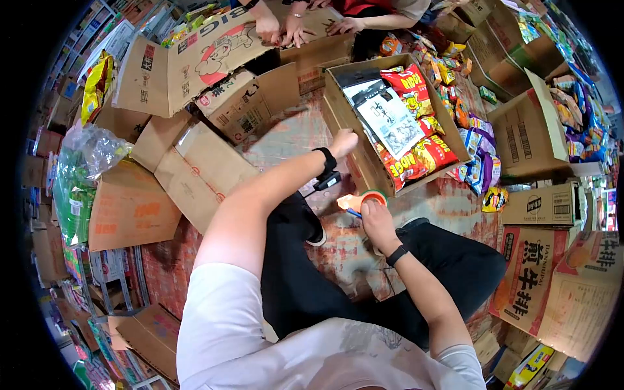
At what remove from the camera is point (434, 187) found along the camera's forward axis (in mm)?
899

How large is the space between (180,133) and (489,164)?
1.572 m

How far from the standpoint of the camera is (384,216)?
0.528 metres

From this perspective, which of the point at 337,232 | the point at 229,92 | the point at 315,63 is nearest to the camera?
the point at 229,92

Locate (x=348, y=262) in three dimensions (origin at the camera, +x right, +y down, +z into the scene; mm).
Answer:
(90, 280, 860)

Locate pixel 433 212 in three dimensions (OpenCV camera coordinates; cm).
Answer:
(52.4, 6.4, 89.5)

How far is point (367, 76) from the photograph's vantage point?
56.9 centimetres

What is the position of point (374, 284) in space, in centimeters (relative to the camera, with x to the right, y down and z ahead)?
(21.9, 40.2, 87.2)

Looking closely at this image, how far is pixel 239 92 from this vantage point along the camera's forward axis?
0.566 meters

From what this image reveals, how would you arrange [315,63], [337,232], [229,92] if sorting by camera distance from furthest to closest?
1. [337,232]
2. [315,63]
3. [229,92]

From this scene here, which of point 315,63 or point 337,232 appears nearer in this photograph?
point 315,63

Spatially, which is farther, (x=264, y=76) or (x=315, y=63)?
(x=315, y=63)

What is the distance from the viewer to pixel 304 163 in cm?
41.2

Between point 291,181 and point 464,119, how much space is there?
0.969 metres

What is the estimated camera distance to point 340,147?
0.471 meters

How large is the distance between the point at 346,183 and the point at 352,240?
0.841 ft

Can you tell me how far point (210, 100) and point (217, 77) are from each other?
0.284ft

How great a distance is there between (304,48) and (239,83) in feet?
0.848

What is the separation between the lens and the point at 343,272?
0.857 meters

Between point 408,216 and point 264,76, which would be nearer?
point 264,76

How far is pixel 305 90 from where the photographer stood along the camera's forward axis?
0.811m

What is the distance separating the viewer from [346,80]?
1.990 feet

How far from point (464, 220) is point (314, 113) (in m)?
0.966
